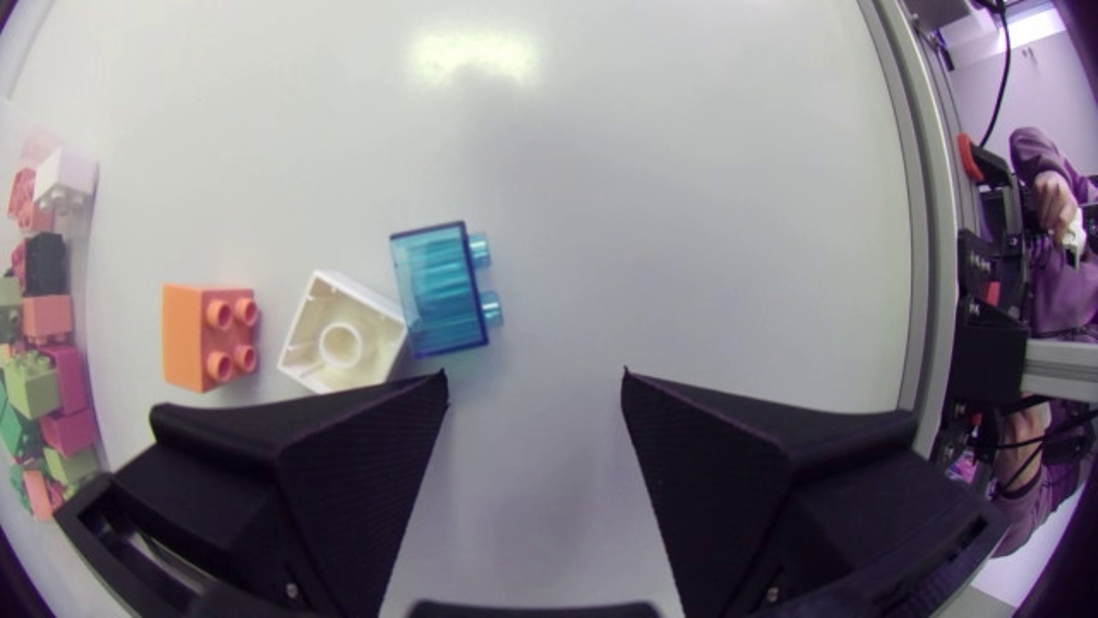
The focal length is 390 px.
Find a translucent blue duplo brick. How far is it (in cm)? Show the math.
Position in the image: (452, 311)
Endpoints: (435, 227), (460, 348)
Span in the image = √((460 − 435)² + (348 − 227)²) = 124 px
True span ≈ 3.1 cm
Depth = focal length × true span / span in the image = 390 × 3.1 / 124 = 9.8 cm
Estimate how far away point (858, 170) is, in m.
0.151
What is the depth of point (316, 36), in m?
0.114
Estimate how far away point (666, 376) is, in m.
0.132
